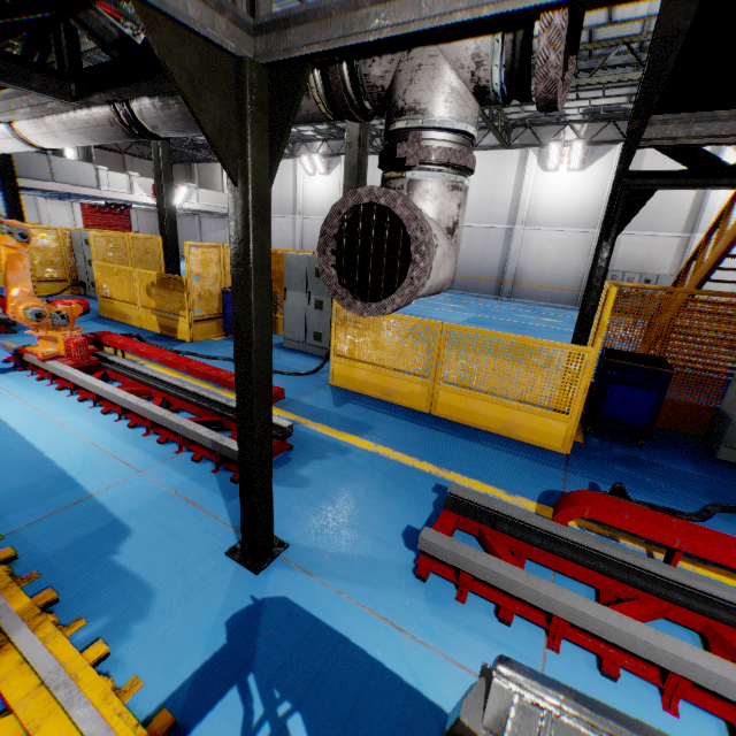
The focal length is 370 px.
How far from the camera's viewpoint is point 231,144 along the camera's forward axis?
6.70 feet

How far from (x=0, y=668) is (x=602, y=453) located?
20.2 ft

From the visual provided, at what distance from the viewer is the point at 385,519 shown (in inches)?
141

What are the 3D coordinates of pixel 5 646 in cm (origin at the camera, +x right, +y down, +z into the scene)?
(-204, 157, 207)

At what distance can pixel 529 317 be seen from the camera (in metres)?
16.1

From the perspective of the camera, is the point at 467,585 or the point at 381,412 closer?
the point at 467,585

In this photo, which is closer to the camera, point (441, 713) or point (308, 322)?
point (441, 713)

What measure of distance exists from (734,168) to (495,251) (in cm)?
1870

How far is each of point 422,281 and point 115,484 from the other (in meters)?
3.85

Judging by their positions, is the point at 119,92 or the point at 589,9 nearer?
the point at 589,9

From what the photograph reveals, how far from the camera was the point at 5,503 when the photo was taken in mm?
3396

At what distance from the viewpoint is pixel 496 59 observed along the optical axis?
1.61m

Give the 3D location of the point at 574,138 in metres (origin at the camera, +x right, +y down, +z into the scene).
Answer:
(10.47, -11.64, 18.67)

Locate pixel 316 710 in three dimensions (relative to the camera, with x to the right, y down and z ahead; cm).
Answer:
(-29, 194, 209)

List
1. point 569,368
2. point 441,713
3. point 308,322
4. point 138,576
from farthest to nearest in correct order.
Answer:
point 308,322, point 569,368, point 138,576, point 441,713

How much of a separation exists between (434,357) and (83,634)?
4.76 m

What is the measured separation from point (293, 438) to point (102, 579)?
244 cm

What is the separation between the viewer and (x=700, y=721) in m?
2.18

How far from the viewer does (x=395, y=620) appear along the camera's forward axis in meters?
2.62

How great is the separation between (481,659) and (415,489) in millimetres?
1757

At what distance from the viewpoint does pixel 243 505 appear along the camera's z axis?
2.89 metres

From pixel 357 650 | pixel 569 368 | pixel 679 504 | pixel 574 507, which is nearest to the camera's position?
pixel 357 650

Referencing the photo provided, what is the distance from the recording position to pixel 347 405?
6012mm
